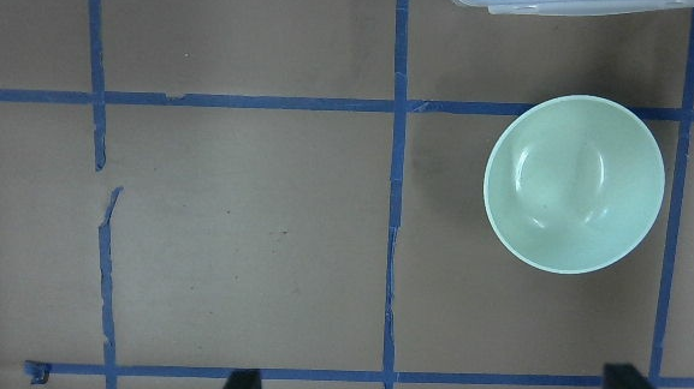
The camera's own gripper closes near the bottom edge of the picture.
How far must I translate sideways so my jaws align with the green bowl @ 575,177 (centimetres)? For the green bowl @ 575,177: 14.4 centimetres right.
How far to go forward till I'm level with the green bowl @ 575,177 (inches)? That'd be 12.3 inches.
